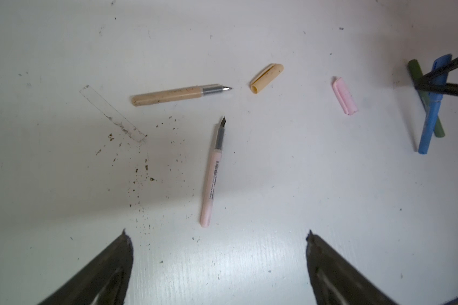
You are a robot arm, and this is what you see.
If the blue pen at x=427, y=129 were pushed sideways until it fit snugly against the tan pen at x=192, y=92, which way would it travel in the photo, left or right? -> left
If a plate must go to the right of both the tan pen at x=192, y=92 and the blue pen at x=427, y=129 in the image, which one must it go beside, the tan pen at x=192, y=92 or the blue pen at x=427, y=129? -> the blue pen
